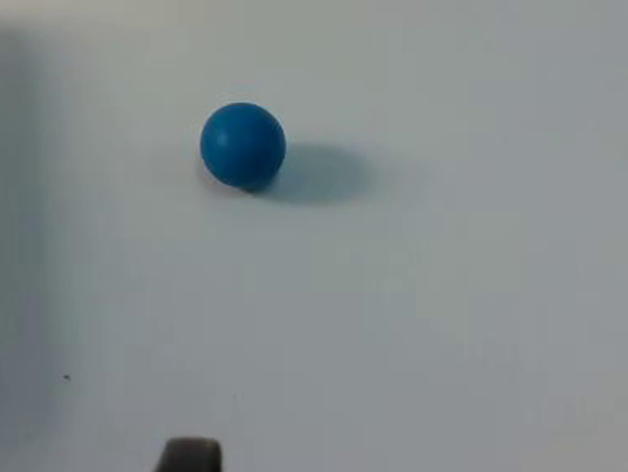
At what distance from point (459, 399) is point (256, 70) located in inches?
9.37

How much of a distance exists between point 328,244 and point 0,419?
17.8 centimetres

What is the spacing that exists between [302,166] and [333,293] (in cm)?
8.6

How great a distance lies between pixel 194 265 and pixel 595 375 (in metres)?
0.190

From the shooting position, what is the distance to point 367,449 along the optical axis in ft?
1.409

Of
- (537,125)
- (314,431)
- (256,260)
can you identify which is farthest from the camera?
(537,125)

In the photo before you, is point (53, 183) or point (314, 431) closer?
point (314, 431)

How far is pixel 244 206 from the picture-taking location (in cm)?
51.7

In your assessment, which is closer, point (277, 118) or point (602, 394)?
point (602, 394)

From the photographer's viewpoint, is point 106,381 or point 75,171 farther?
point 75,171

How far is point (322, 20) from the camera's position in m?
0.617

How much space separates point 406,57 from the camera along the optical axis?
0.596 metres

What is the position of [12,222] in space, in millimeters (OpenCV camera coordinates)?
(-153, -7, 504)

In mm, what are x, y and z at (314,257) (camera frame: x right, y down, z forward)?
(0, 11, 497)

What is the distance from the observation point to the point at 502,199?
0.526 m

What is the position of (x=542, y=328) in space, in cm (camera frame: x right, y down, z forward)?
(10.4, 4.3, 47.5)

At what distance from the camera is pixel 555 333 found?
0.473 m

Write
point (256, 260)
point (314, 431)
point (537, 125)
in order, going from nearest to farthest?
point (314, 431) → point (256, 260) → point (537, 125)

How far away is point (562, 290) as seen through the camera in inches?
19.28

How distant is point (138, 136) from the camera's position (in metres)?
0.547

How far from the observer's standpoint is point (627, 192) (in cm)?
53.2

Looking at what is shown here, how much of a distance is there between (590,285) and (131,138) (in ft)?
0.813

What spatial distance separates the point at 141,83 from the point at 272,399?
0.222m
